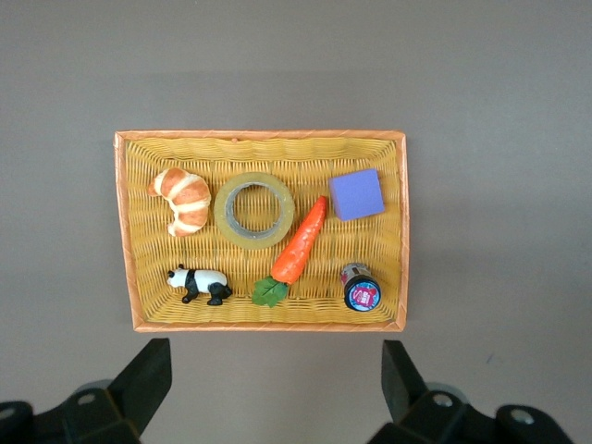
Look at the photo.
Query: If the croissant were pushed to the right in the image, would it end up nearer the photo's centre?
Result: yes
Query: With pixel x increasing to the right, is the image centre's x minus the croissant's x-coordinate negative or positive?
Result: positive
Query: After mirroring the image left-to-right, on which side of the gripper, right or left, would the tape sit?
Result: right
